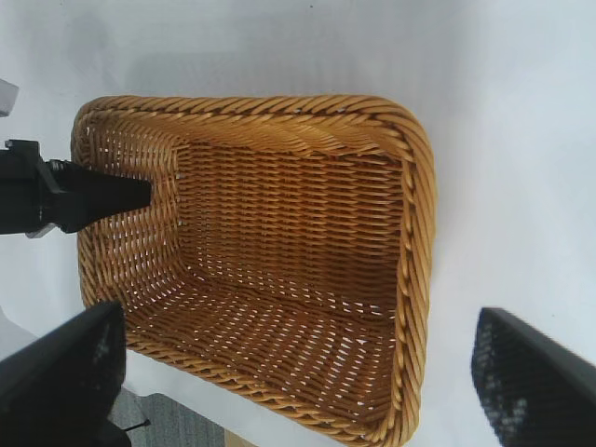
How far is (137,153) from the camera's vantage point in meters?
0.36

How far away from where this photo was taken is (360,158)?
300 mm

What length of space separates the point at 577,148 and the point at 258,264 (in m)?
0.23

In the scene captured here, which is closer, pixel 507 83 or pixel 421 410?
pixel 507 83

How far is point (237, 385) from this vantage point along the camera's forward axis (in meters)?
0.28

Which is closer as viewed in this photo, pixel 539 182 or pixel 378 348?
pixel 539 182

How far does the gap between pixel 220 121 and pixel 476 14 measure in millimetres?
149

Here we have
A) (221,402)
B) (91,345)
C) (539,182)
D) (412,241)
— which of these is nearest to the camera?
(91,345)

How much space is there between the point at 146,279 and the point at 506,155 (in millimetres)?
283

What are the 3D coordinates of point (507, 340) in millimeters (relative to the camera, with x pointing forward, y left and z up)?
(102, -44, -28)

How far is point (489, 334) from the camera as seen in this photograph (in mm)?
111

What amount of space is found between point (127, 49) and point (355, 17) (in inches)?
9.00

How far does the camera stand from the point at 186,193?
0.39 metres

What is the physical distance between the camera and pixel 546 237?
0.25 metres

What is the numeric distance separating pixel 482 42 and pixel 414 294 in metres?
0.14

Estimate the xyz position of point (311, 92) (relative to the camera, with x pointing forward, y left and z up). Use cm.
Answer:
(31.3, -0.3, 8.1)

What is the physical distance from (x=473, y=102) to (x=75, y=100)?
393 mm

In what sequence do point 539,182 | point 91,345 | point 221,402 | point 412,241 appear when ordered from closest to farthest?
point 91,345
point 412,241
point 539,182
point 221,402

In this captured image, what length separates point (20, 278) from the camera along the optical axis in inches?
25.37

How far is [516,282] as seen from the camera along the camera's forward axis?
0.27 meters

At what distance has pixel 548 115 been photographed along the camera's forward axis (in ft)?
0.79

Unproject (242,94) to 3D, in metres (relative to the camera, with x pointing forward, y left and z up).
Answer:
(0.348, 0.049, 0.089)

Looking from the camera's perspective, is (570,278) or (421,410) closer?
(570,278)
